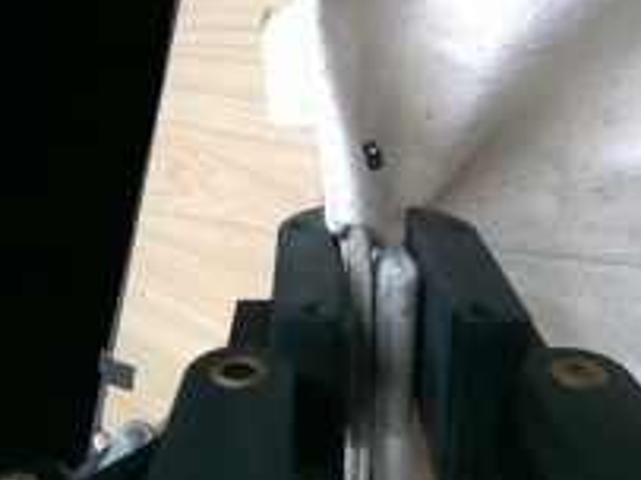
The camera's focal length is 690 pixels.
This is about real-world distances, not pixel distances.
Euclidean the spot at pixel (x=175, y=90)–the spot at pixel (x=162, y=282): 16.2 cm
camera range to the spot at pixel (x=175, y=90): 57.2 cm
the spot at pixel (x=162, y=282) depth (from camera): 56.9 cm
range the spot at pixel (x=178, y=55) to the spot at pixel (x=228, y=181): 13.0 cm
depth at the spot at pixel (x=478, y=465): 7.9 cm
the spot at pixel (x=228, y=181) camera range: 52.6 cm
the spot at pixel (x=203, y=197) z distance from camera: 54.2 cm
